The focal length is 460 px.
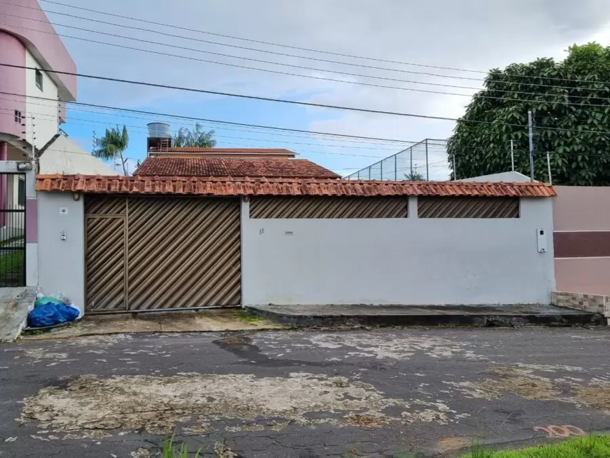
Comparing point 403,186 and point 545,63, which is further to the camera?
point 545,63

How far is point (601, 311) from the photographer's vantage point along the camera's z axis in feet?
33.6

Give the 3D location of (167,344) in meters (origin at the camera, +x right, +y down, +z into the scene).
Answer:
(-2.10, 1.77, 7.06)

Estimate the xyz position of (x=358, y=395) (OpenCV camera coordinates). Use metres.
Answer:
(0.56, 1.74, 4.83)

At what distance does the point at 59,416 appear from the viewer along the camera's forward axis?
159 inches

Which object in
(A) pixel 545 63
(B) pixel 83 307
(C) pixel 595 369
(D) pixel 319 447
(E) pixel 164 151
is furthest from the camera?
(E) pixel 164 151

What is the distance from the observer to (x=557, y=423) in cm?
425

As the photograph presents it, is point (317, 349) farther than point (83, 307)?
No

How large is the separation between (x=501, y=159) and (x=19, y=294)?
18.8m

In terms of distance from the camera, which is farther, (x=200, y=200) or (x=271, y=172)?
(x=271, y=172)

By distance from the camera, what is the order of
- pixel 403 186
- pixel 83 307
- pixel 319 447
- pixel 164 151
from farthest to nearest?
1. pixel 164 151
2. pixel 403 186
3. pixel 83 307
4. pixel 319 447

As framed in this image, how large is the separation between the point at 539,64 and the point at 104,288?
2090 centimetres

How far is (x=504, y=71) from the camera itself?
22.0 metres

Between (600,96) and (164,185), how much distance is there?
19.1m

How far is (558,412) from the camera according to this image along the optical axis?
14.9ft

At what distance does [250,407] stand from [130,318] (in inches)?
214

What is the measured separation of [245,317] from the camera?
30.5 ft

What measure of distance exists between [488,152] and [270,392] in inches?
743

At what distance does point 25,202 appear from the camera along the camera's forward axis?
354 inches

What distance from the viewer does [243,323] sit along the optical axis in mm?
8797

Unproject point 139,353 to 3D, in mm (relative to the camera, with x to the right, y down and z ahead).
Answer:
(-2288, 1729, 6387)

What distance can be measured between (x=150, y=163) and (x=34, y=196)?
1435cm

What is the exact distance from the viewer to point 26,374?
5316mm
